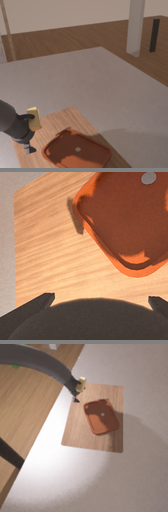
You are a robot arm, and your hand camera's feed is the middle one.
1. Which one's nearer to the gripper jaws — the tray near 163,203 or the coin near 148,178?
The tray
